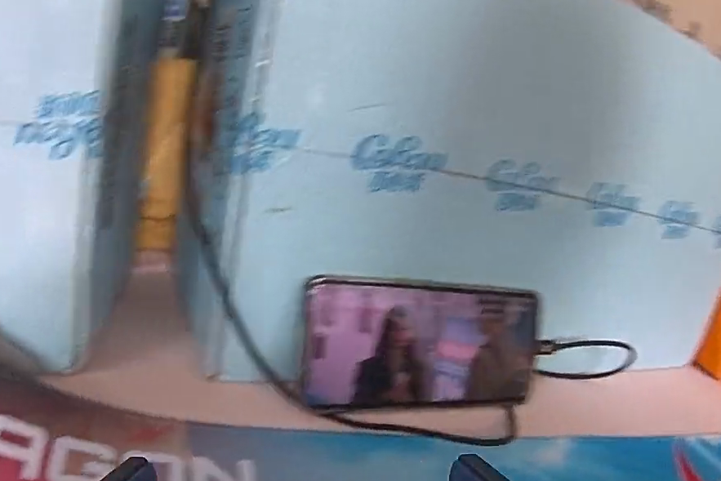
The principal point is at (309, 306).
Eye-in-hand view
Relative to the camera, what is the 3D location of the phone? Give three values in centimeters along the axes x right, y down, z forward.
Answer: [6.6, 1.5, 35.9]
